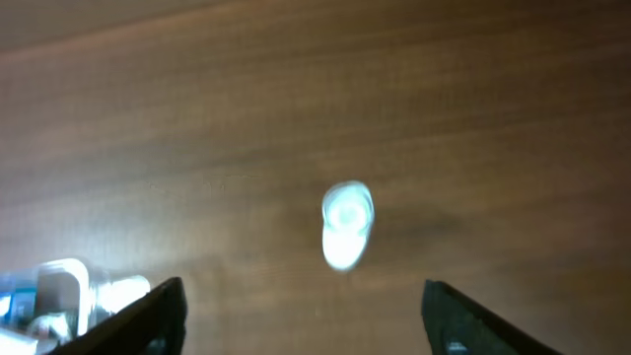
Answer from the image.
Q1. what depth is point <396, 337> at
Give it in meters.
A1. 0.285 m.

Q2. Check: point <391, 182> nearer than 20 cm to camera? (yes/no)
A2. No

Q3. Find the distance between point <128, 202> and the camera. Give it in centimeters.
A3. About 35.1 cm from the camera.

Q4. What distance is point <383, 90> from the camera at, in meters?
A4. 0.363 m from the camera.

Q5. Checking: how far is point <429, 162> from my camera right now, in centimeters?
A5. About 33.2 cm.

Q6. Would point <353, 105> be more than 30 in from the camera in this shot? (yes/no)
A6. No

